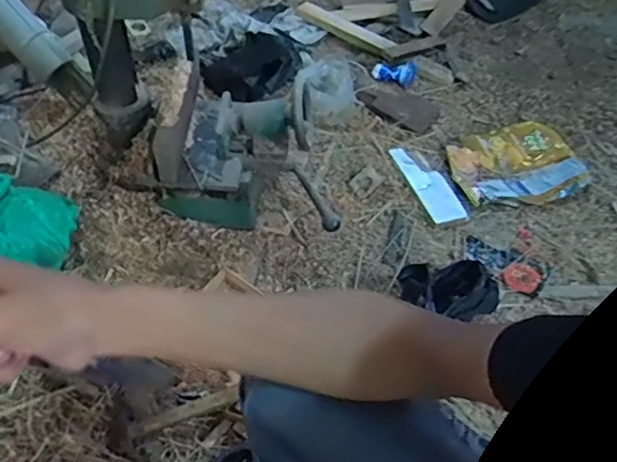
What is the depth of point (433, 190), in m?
1.235
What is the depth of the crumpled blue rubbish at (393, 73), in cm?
146.8
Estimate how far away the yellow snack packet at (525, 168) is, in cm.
129.6
